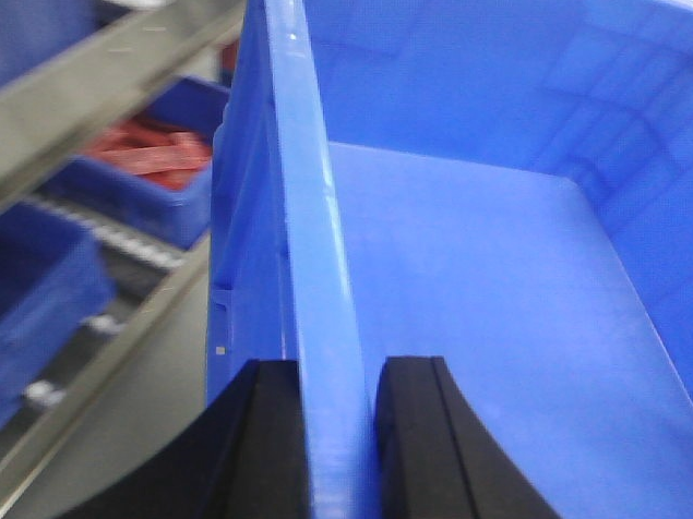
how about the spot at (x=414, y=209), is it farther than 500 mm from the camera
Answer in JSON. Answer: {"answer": false}
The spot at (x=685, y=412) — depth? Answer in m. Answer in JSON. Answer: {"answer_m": 0.368}
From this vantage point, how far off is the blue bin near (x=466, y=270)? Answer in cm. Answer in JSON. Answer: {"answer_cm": 37.5}
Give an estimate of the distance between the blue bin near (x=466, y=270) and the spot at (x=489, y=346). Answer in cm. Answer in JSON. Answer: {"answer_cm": 5.5}
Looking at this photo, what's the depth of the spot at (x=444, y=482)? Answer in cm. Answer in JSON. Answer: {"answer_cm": 7.6}
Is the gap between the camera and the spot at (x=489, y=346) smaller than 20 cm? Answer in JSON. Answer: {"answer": false}
